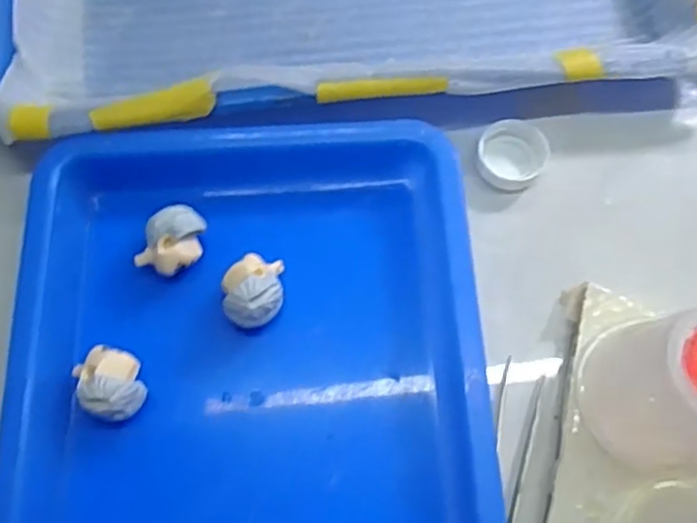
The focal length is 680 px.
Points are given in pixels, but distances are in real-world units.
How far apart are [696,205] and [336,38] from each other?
18.3 centimetres

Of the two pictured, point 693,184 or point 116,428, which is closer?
point 116,428

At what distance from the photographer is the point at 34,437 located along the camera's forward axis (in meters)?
0.244

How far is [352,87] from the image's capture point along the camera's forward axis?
0.286 meters

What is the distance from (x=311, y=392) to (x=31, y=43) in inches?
7.94

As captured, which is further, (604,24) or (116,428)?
(604,24)

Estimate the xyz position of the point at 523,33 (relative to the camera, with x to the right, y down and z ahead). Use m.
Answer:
(0.086, -0.112, 0.332)

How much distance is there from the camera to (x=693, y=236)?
296 mm

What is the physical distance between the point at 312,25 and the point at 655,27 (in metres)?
0.165

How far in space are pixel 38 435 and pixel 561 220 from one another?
22.7 centimetres

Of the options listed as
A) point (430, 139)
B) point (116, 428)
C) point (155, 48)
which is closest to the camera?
point (116, 428)

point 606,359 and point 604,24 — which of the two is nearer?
point 606,359

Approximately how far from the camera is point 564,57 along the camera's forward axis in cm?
29.2

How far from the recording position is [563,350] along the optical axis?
279mm

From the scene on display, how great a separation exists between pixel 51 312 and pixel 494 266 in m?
0.181

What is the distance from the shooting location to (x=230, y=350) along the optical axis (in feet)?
0.898

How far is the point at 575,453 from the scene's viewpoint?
0.257 m

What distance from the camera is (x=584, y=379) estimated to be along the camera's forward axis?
10.47 inches

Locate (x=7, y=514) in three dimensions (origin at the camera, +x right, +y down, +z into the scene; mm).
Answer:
(-116, 86, 233)

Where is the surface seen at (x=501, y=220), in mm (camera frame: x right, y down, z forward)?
(68, -18, 300)

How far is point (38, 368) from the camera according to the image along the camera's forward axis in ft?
0.831

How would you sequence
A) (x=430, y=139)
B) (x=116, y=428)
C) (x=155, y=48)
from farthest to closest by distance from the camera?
(x=155, y=48), (x=430, y=139), (x=116, y=428)
